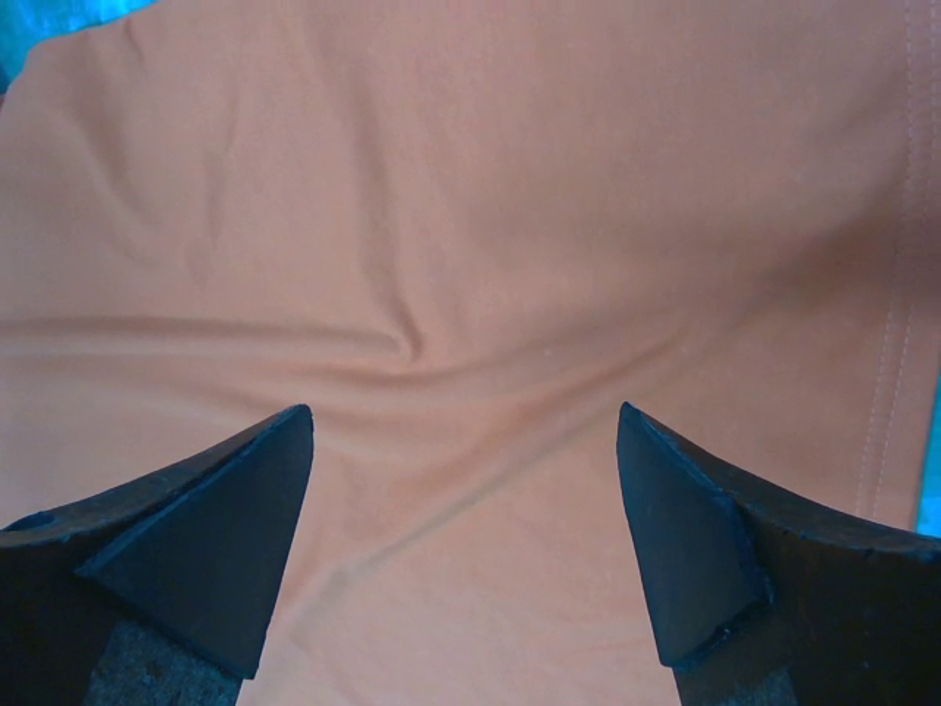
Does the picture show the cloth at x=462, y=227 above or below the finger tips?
In the picture, the cloth at x=462, y=227 is above the finger tips.
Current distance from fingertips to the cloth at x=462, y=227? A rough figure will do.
Close to 4 in.
